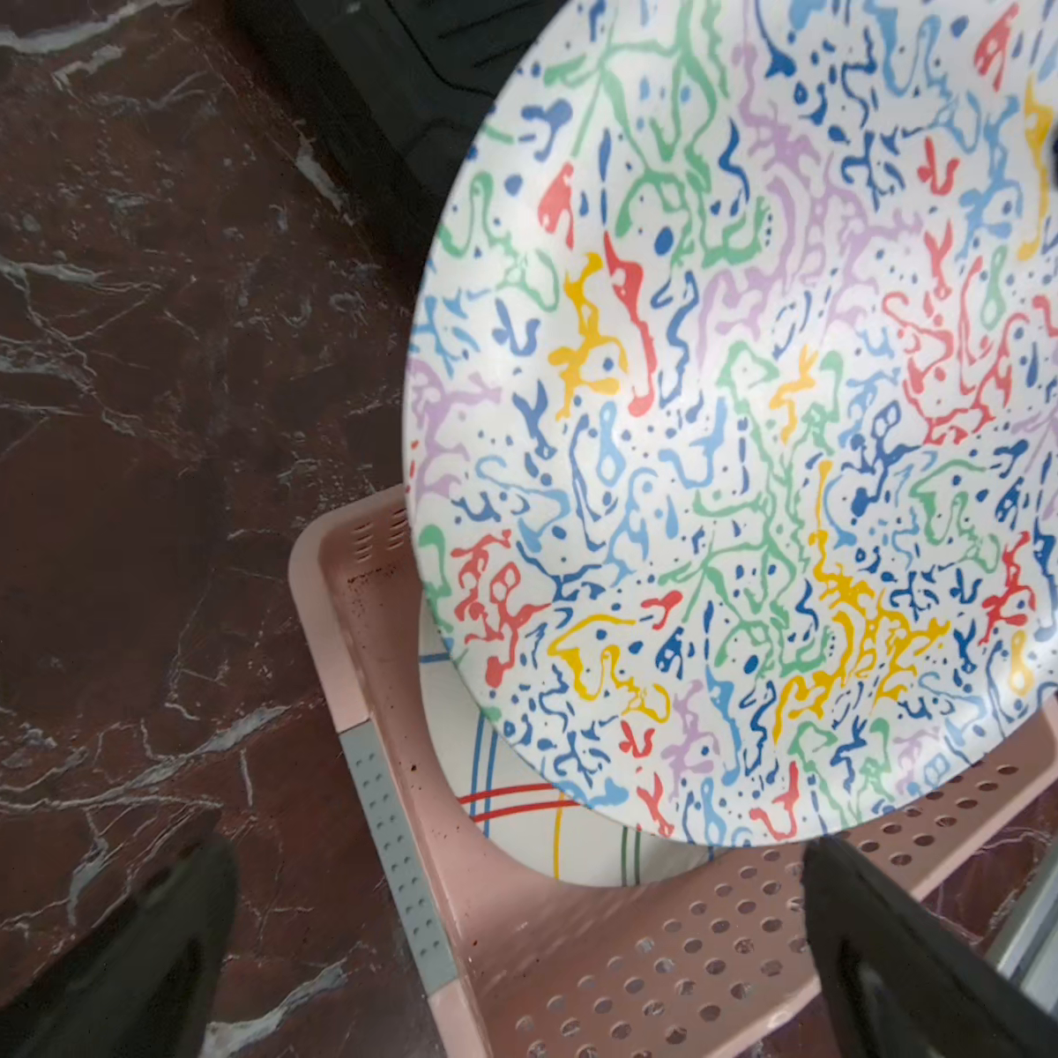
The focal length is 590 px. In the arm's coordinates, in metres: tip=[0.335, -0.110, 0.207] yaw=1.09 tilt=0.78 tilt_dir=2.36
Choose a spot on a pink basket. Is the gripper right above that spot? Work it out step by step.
Pink basket: at (672, 967)
Going straight down, the gripper lands at: (397, 757)
Gap right in the picture ~ 0.114 m
Gap up in the picture ~ -0.077 m
Picture right, in the arm's axes = (cos(yaw), sin(yaw)) = (cos(1.09), sin(1.09)) = (0.462, 0.887)
Picture up, in the arm's axes = (-sin(yaw), cos(yaw)) = (-0.887, 0.462)
Move = gap right * picture right + gap up * picture up = 0.114 * (0.462, 0.887) + (-0.077) * (-0.887, 0.462) = (0.121, 0.066) m
Goal = tip + move = (0.335, -0.110) + (0.121, 0.066) = (0.456, -0.044) m
Distance to move = sqrt(0.121**2 + 0.066**2) = 0.138 m
Lined up (within 0.02 m)? 0.138 >= 0.02, so no
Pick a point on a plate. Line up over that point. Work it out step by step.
Plate: at (813, 380)
Going straight down, the gripper lands at: (397, 757)
Gap right in the picture ~ 0.093 m
Gap up in the picture ~ 0.104 m
Picture right, in the arm's axes = (cos(yaw), sin(yaw)) = (cos(1.09), sin(1.09)) = (0.462, 0.887)
Picture up, in the arm's axes = (-sin(yaw), cos(yaw)) = (-0.887, 0.462)
Move = gap right * picture right + gap up * picture up = 0.093 * (0.462, 0.887) + 0.104 * (-0.887, 0.462) = (-0.049, 0.131) m
Goal = tip + move = (0.335, -0.110) + (-0.049, 0.131) = (0.286, 0.021) m
Distance to move = sqrt((-0.049)**2 + 0.131**2) = 0.140 m
Lined up to begin with (within 0.02 m)? 0.140 >= 0.02, so no
